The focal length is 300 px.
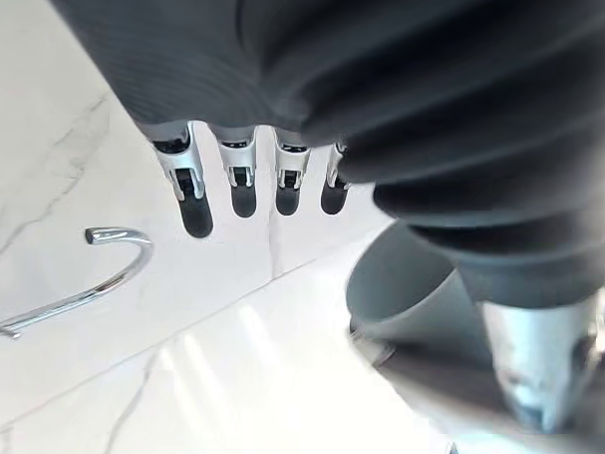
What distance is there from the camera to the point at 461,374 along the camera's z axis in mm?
100

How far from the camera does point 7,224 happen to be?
468 mm

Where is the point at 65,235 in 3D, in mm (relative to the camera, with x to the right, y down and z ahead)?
(-388, 15, 505)

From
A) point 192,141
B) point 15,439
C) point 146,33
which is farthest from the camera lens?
point 15,439

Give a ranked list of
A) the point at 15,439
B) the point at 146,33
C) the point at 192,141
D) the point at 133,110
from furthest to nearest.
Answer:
the point at 15,439 → the point at 192,141 → the point at 133,110 → the point at 146,33

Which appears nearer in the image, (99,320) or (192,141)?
(192,141)

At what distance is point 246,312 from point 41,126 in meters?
0.483

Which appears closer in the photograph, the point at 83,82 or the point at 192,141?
the point at 192,141

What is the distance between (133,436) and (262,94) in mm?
645

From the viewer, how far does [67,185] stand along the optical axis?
0.497 metres

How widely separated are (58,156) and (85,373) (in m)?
0.353

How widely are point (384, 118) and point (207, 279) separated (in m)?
0.618

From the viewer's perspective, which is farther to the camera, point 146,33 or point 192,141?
point 192,141

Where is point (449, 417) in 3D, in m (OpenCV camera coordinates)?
(0.049, 0.064, 0.099)

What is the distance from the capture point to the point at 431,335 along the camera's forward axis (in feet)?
0.378

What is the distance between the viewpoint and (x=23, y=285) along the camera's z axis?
482 millimetres

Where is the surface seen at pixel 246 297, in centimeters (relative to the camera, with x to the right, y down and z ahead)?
(-12.6, 16.2, 68.6)

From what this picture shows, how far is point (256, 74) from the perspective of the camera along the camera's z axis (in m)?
0.070

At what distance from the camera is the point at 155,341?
0.564 m

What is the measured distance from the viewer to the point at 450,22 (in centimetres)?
4.4

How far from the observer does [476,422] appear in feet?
0.299

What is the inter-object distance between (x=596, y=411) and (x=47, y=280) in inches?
25.52

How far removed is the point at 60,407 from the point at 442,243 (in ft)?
2.107
